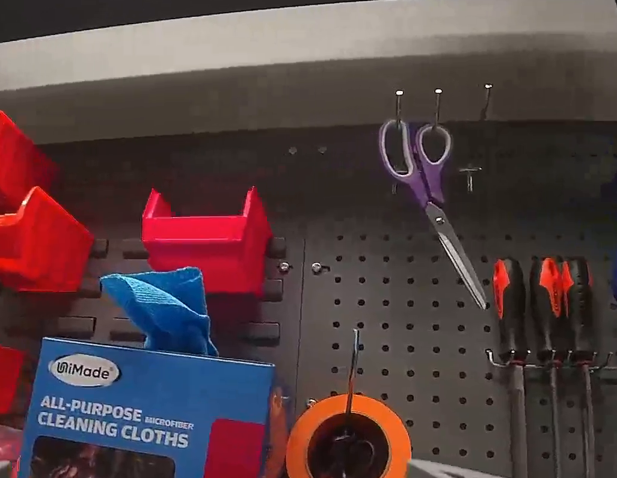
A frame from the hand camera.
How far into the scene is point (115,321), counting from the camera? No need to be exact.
About 65 centimetres.

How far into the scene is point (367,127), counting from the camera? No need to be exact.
About 72 centimetres.

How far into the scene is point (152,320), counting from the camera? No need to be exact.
About 46 centimetres.

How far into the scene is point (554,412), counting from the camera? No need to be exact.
About 55 centimetres.

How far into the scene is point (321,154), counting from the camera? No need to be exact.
About 71 centimetres.

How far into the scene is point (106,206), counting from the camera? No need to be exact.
About 71 centimetres.

